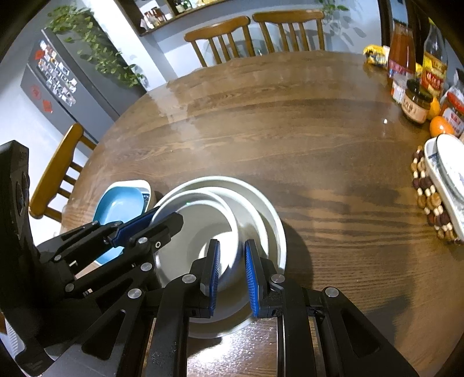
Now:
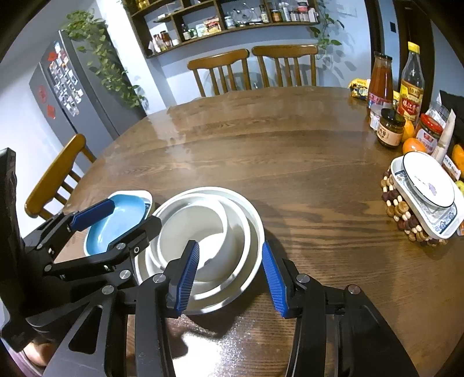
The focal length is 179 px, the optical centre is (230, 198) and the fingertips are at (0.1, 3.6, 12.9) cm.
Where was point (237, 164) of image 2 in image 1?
[248, 140]
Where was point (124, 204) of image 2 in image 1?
[122, 197]
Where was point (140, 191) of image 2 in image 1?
[139, 181]
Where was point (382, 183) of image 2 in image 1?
[413, 166]
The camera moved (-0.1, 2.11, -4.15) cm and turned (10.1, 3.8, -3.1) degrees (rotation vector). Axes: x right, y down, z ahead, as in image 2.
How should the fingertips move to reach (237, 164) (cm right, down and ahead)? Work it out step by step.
In image 1: (248, 140)
Lens distortion: too large to triangulate
Depth by eye ~ 31.2 cm
Right of the camera = (x - centre x) * depth / focal length = (237 - 230) * 31.2 / 179 = 1.2 cm
Down from the camera = (y - centre y) * depth / focal length = (164 - 198) * 31.2 / 179 = -5.9 cm
Offset = (right, down, depth) - fingertips = (1.2, -5.9, 31.2) - (0.1, 3.6, 12.9) = (1.1, -9.5, 18.3) cm
Between the fingers? no
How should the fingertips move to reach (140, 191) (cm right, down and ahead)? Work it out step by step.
In image 1: (139, 181)
Lens distortion: small
Without the rotation = (139, 181) rotated by (-10.1, -3.8, 3.1) degrees = (124, 207)
Parallax in x = 124 - 140 = -16 px
Pixels from centre = 124 - 230 = -106 px
Depth = (focal length * move right - pixels from centre * move ahead) / parallax = (179 * (-0.1) - (-106) * (-4.15)) / (-16) = (-17.9 - 439.9) / (-16) = -457.8 / (-16) = 28.6 cm
Right of the camera ~ -15.7 cm
Down from the camera ~ -1.2 cm
Offset = (right, down, depth) - fingertips = (-15.7, -1.2, 28.6) - (0.1, 3.6, 12.9) = (-15.8, -4.8, 15.7) cm
Between the fingers? no
